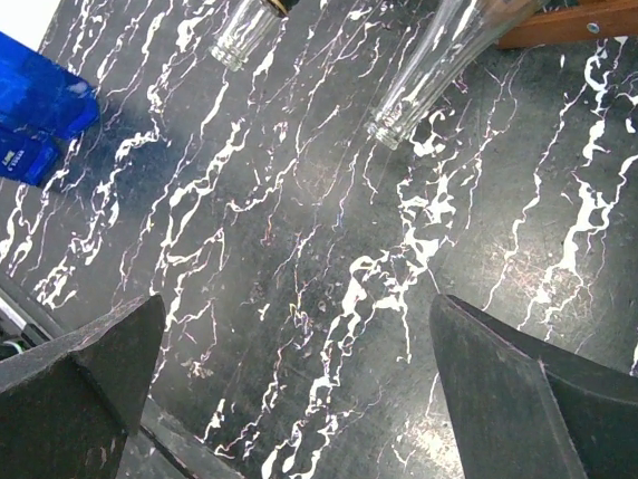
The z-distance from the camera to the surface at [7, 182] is 63 cm.
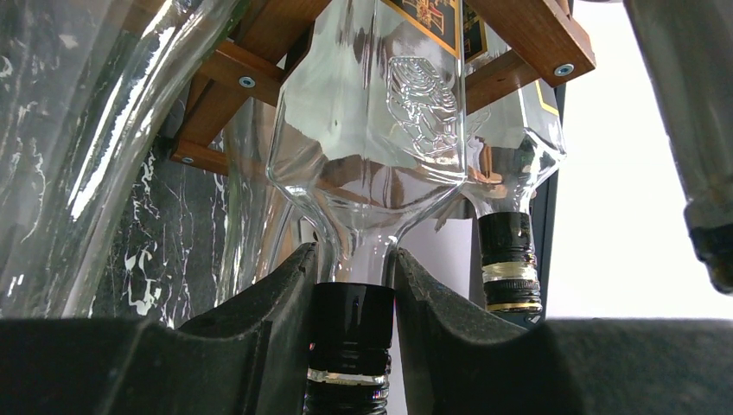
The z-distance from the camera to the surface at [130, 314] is 22 cm.
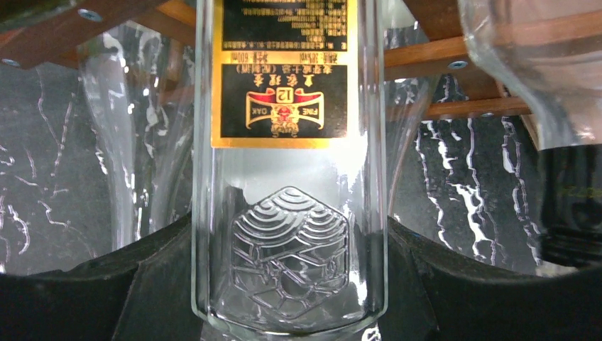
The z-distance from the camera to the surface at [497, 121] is 32 cm.
